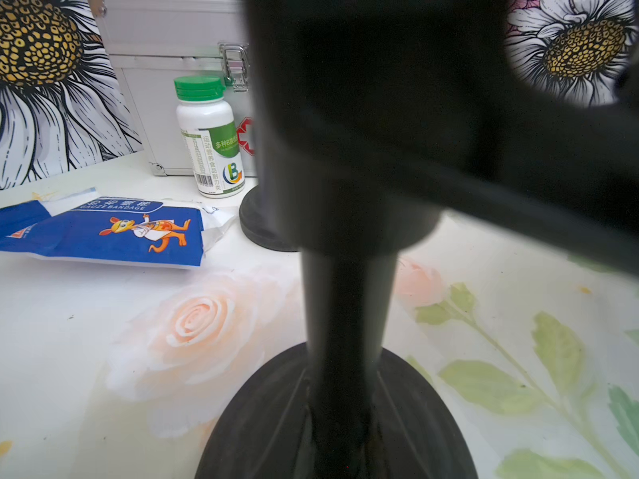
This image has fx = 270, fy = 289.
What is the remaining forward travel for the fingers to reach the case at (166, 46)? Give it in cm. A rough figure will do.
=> 25 centimeters.
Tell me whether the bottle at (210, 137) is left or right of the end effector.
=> Going by the photo, left.
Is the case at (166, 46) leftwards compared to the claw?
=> yep
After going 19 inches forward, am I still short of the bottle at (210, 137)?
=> nope
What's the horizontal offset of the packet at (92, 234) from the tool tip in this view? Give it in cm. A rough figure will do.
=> For the packet at (92, 234): 18 centimeters to the left.
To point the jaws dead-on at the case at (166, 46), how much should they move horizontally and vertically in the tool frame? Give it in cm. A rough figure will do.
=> The alignment correction needed for the case at (166, 46) in the gripper's frame is 17 centimeters to the left and 12 centimeters up.
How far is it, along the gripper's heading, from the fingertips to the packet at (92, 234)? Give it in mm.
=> I'd say 107 millimeters.
